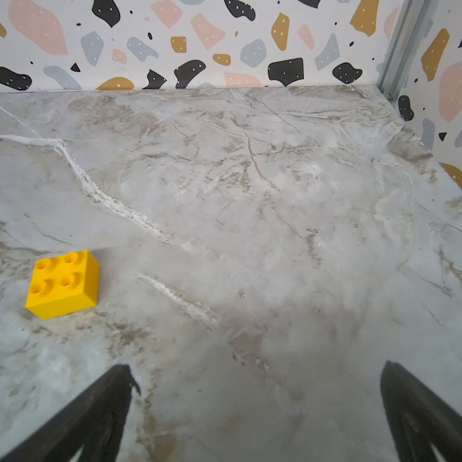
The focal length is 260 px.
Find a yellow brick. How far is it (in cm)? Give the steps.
Pixel: (62, 292)
Edge pixels: (56, 257), (68, 313)
Apparent size = √((68 - 56)² + (313 - 257)²) = 57 px
True size ≈ 3.5 cm
Distance from the camera = focal length × true size / apparent size = 260 × 3.5 / 57 = 16.0 cm
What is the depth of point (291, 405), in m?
0.14
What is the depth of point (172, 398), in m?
0.14
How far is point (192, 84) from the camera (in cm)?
40.5
